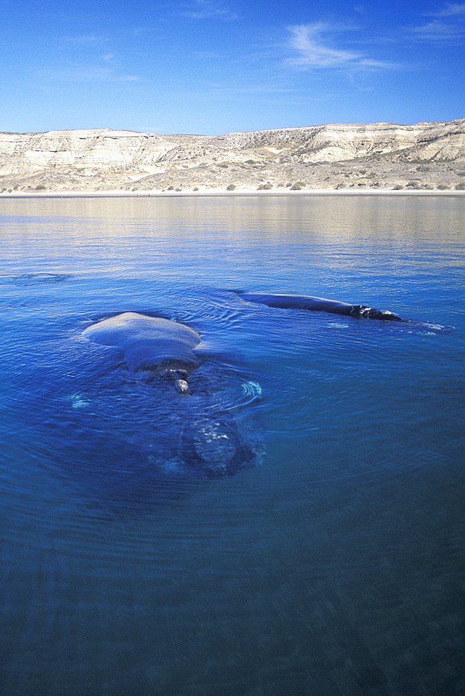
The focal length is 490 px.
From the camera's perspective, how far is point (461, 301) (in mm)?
13320

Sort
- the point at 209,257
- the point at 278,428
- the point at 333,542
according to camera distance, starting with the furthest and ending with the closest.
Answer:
the point at 209,257, the point at 278,428, the point at 333,542

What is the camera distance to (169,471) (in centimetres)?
540

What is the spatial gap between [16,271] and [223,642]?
17.7 m

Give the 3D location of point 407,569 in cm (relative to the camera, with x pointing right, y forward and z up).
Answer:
(147, 407, -186)

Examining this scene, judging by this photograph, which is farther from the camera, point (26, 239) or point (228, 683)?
point (26, 239)

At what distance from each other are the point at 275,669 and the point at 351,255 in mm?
19184

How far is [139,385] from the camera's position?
295 inches

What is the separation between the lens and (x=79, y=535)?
14.7ft

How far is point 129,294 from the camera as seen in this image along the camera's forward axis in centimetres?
1456

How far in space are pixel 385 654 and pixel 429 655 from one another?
0.29 meters

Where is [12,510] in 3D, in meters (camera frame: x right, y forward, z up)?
(-2.20, 4.87, -1.63)

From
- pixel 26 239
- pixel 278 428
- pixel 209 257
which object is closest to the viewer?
pixel 278 428

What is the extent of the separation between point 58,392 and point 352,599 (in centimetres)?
538

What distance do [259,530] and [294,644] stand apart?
119 centimetres

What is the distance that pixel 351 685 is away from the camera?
3.17m

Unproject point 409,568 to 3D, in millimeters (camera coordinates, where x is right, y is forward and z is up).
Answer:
(1486, 4082, -1853)

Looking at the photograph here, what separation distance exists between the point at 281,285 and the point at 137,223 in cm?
2558

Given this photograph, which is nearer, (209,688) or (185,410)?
(209,688)

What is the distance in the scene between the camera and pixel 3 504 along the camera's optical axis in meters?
4.96

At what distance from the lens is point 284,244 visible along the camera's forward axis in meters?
24.6

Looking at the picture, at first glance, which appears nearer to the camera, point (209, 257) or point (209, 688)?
point (209, 688)

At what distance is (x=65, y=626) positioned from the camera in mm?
3580
